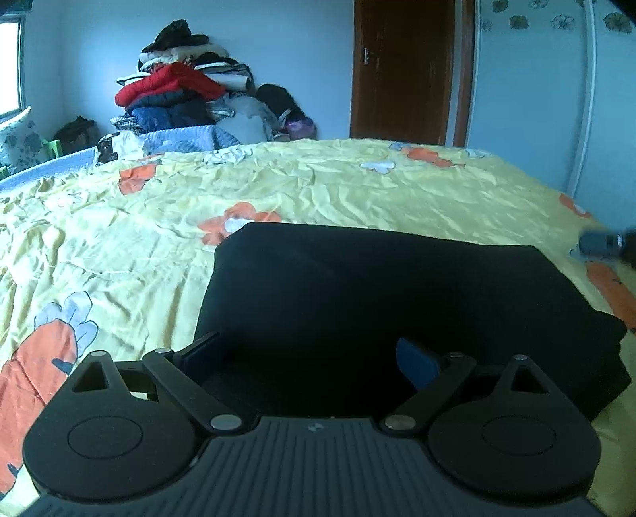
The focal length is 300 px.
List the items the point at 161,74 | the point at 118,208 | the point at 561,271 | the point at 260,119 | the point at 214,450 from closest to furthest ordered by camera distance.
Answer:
1. the point at 214,450
2. the point at 561,271
3. the point at 118,208
4. the point at 161,74
5. the point at 260,119

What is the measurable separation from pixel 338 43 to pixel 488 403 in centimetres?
251.3

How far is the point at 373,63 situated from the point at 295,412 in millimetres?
2491

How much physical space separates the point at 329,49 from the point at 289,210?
2.237m

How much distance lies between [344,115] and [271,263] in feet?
7.789

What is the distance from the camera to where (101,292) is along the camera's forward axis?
0.209 m

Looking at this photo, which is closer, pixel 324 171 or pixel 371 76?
pixel 324 171

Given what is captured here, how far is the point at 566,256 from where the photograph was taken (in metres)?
0.255

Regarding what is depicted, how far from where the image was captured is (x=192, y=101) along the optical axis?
4.716 feet

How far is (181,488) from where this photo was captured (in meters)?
0.037

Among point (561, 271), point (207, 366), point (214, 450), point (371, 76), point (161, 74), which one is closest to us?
point (214, 450)

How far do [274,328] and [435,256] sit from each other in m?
0.111

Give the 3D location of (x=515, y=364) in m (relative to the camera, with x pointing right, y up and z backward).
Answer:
(0.067, -0.033, -0.077)

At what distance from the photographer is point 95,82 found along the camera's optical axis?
165.0 cm

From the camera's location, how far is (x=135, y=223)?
313 mm

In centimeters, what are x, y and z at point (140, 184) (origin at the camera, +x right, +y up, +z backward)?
(-29.3, 13.8, -42.2)

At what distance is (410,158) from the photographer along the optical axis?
1.671ft

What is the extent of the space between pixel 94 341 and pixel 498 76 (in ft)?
4.926

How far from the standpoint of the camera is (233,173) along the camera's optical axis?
0.442 meters

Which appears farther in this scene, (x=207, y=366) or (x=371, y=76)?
(x=371, y=76)

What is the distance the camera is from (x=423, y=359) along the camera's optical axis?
0.350 ft

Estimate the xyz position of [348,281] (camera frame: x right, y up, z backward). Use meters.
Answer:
(0.019, -0.009, -0.165)

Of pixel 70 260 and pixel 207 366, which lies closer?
pixel 207 366
